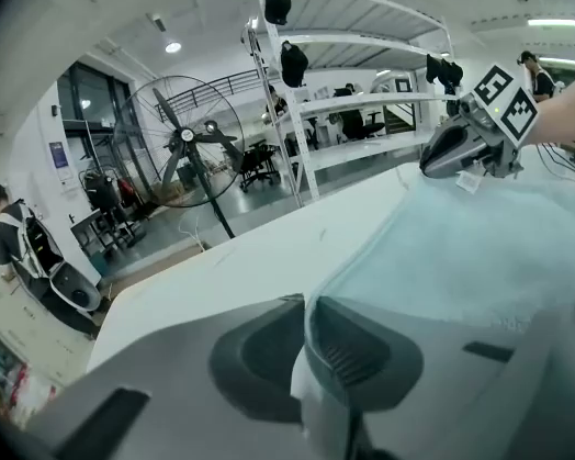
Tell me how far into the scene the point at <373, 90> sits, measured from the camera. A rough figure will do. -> 113cm
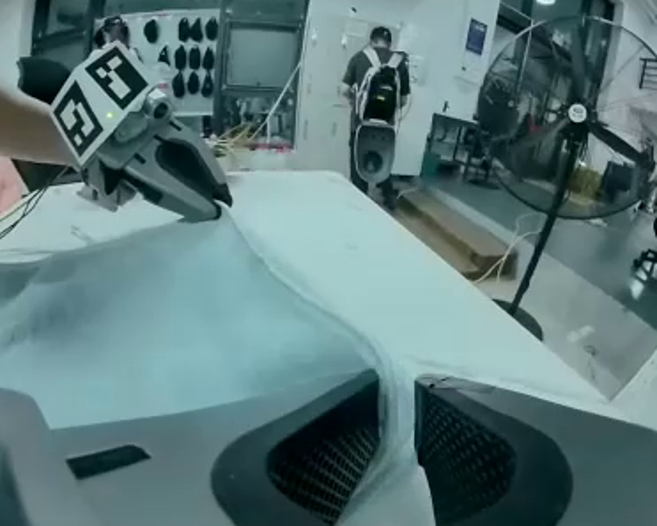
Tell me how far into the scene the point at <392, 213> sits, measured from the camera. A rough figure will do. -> 227cm
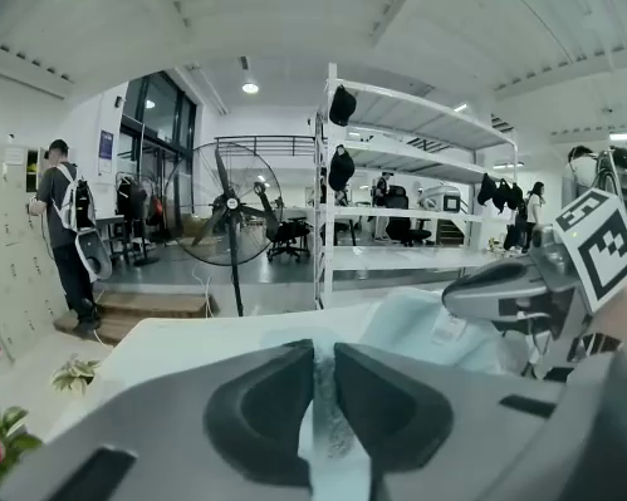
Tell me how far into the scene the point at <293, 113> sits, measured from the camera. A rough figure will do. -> 617cm
